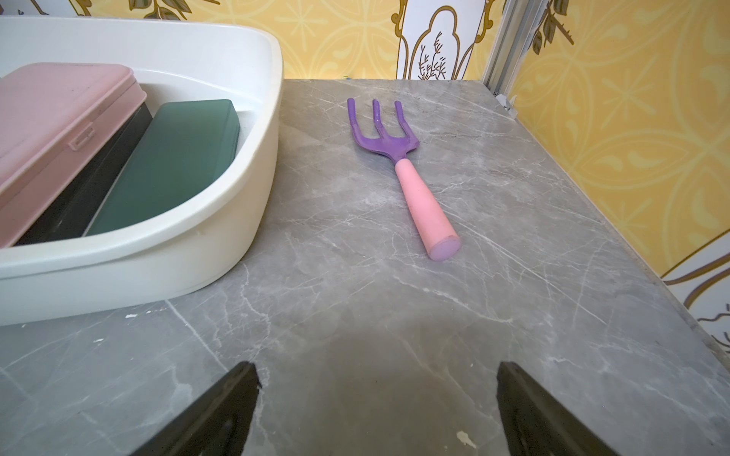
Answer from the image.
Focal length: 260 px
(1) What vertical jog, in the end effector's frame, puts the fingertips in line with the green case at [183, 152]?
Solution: Shift 1.8 in up.
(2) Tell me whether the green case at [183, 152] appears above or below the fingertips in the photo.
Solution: The green case at [183, 152] appears above the fingertips in the photo.
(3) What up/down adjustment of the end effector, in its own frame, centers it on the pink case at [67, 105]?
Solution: It's 3.1 in up.
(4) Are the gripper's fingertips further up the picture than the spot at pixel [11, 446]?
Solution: Yes.
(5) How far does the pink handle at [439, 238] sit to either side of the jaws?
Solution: 2.0 in right or so.
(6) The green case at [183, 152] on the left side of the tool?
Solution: yes
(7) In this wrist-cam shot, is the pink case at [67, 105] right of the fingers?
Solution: no
